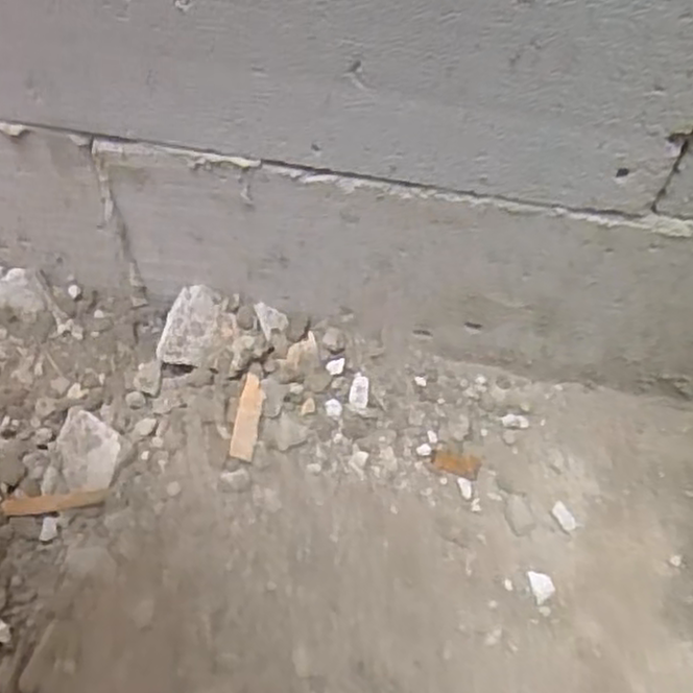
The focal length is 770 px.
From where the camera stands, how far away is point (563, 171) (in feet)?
1.287

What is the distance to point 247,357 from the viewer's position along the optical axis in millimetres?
546

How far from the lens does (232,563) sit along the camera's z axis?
52.0 cm

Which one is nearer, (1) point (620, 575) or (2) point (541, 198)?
(2) point (541, 198)

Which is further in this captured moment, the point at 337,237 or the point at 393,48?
the point at 337,237

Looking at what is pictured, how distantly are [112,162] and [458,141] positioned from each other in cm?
21.0

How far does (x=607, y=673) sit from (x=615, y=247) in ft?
0.866

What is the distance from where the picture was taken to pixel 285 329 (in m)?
0.571

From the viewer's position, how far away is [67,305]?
603mm

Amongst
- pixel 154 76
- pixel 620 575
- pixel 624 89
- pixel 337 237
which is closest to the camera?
pixel 624 89

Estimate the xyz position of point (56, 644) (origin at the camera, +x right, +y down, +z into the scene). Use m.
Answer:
(-0.185, 0.188, 0.480)

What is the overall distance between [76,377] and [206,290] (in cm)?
12.4

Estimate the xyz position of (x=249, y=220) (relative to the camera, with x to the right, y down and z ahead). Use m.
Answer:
(-0.063, -0.081, 0.480)

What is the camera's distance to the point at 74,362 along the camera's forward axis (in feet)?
1.917

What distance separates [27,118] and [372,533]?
35.3 centimetres

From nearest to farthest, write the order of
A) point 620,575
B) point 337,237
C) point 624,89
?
point 624,89, point 337,237, point 620,575

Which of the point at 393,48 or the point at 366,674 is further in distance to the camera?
the point at 366,674

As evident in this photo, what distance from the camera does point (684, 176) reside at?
387 millimetres

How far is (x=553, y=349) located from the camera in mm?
544

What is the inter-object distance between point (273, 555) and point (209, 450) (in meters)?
0.084

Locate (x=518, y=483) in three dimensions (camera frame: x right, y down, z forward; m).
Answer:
(0.117, 0.095, 0.561)

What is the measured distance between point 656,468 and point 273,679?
30.0 cm

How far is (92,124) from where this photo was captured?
1.417 ft
